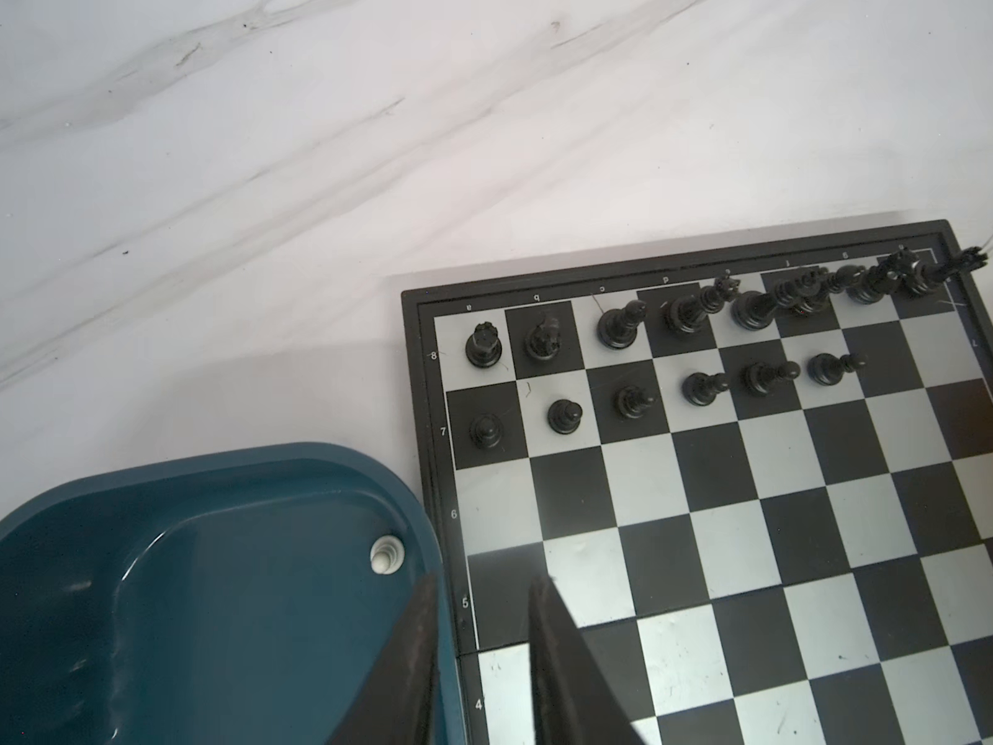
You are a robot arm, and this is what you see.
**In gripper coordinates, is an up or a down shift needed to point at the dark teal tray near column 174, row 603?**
Down

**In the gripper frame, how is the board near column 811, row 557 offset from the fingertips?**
Right 6.1 inches, down 3.1 inches, forward 2.9 inches

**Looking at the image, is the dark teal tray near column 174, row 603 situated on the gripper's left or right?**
Left

